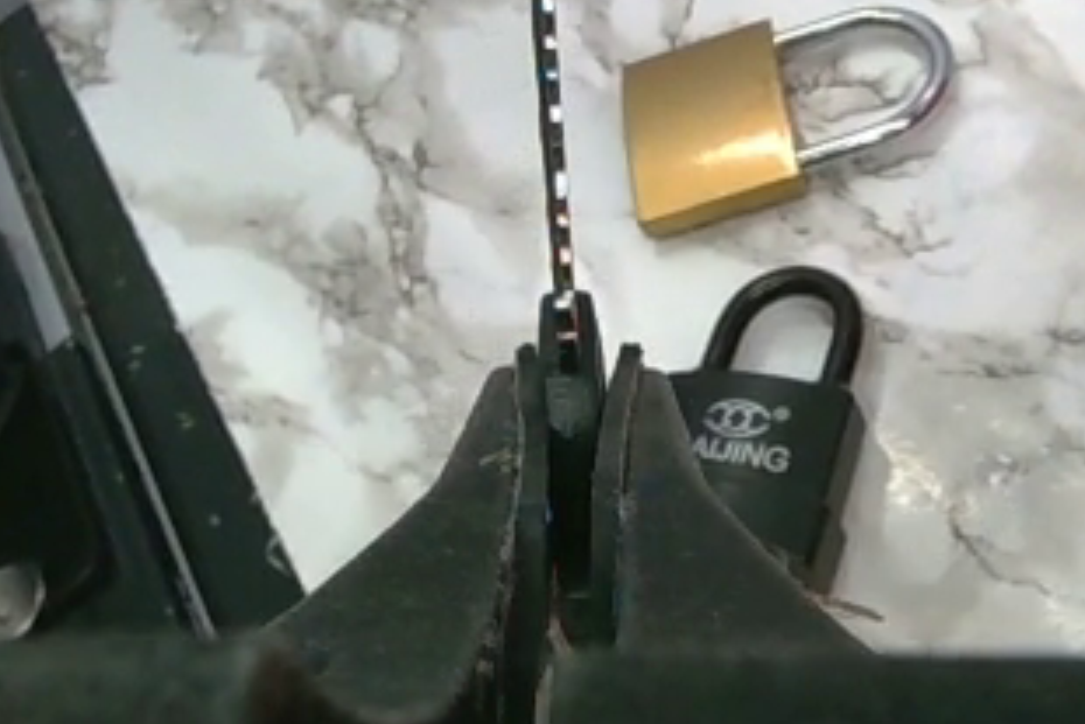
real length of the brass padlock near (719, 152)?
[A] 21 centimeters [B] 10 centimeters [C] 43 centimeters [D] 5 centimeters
[B] 10 centimeters
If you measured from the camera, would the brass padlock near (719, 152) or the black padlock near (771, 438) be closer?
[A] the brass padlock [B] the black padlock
[B] the black padlock
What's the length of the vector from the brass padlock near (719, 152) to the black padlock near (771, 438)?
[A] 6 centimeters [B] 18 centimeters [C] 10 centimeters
[C] 10 centimeters
